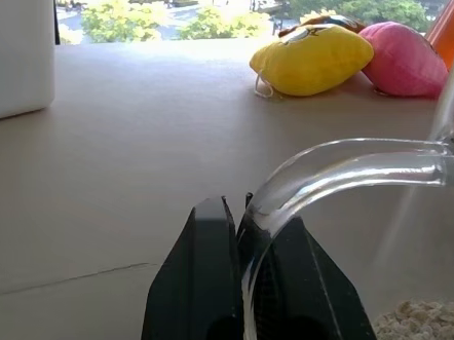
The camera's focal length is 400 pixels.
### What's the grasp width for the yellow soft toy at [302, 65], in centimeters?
5.8 cm

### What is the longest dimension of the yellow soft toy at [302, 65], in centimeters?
8.4 cm

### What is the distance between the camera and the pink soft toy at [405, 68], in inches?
13.4 in

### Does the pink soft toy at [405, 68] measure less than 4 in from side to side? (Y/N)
Y

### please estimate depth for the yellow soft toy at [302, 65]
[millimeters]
335 mm

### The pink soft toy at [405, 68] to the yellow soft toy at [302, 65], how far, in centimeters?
9.1 cm

